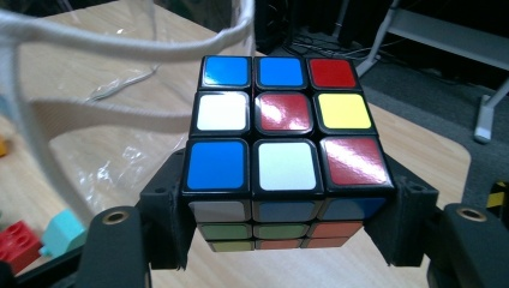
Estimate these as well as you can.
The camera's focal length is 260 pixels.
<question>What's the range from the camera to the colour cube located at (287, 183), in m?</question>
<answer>About 0.069 m</answer>
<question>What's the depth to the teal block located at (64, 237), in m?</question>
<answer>About 0.214 m</answer>
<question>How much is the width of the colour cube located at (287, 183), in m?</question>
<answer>About 0.056 m</answer>
